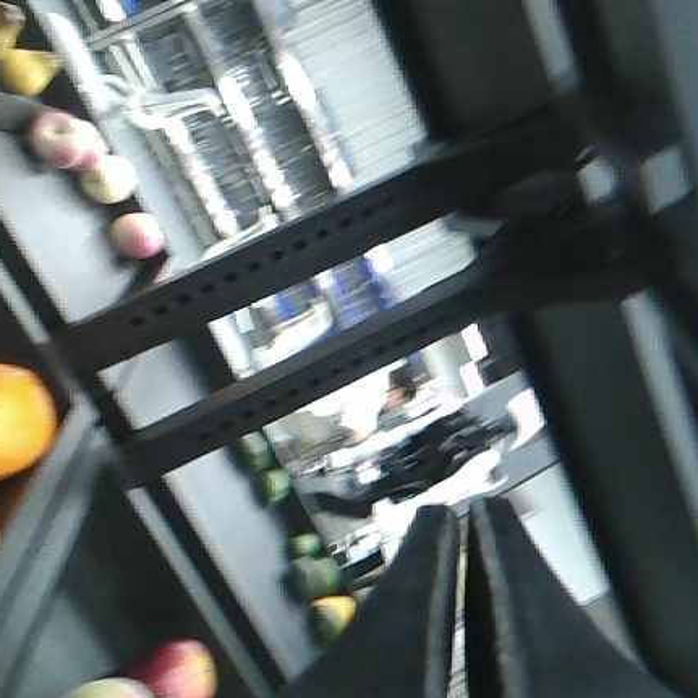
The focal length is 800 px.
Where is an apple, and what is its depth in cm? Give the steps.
Location: (135, 234)
Edge pixels: (137, 212), (137, 258)
Size in pixels = 258 - 212 = 46 px
Physical size ~ 7.9 cm
Distance from the camera = focal length * physical size / size in pixels = 800 * 7.9 / 46 = 137.4 cm
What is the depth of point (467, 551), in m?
0.105
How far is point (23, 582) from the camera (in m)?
0.529
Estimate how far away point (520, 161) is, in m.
0.789
